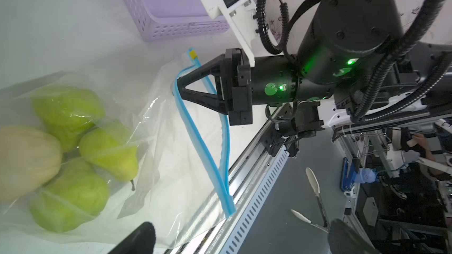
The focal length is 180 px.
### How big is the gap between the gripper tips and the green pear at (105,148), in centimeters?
25.2 centimeters.

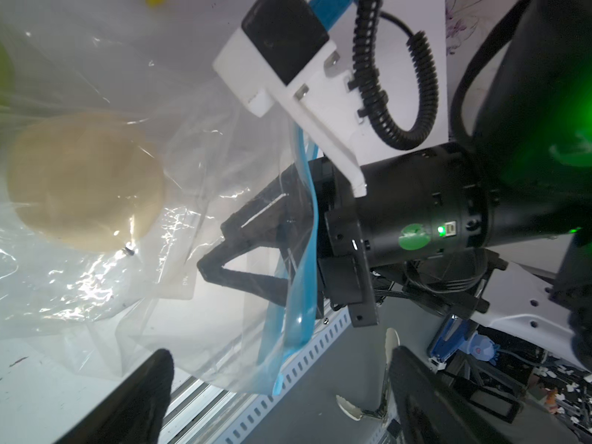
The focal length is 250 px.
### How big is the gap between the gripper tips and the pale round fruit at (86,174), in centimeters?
13.1 centimeters.

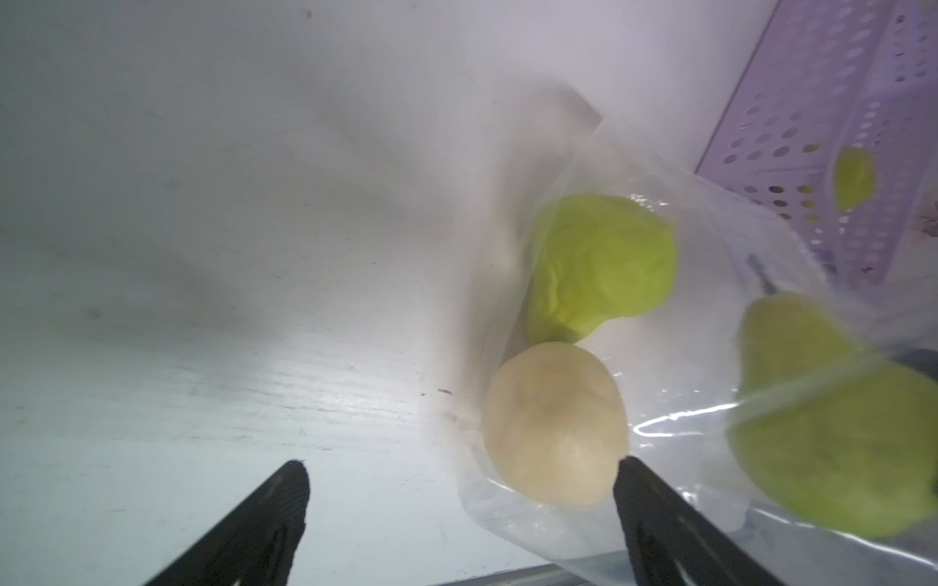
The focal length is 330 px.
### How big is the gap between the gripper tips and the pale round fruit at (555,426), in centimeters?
5.9 centimeters.

